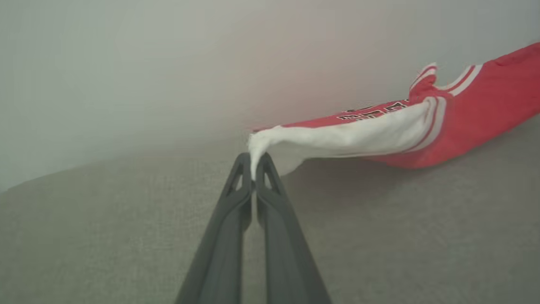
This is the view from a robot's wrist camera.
Is point (491, 296) less than 8.4 cm out from the lens?
Answer:
no
Depth estimate for the white sleeve at (341, 138), please. Use a full sentence.
Answer:
From the lens, the white sleeve at (341, 138) is about 14.2 cm away.
How far is point (501, 36) from me, looking through this camera? Use a full sentence.
Answer:
The depth of point (501, 36) is 48.9 cm.
Camera distance of point (185, 200)? Use a full sentence.
Answer:
Seen from the camera, point (185, 200) lies at a depth of 23.0 cm.
Judging by depth only, is point (163, 69) nearer to the viewer than point (297, 194)?
Answer:
no
Give me the depth of point (113, 94). Use a full sentence.
Answer:
From the viewpoint of this photo, point (113, 94) is 40.9 cm away.
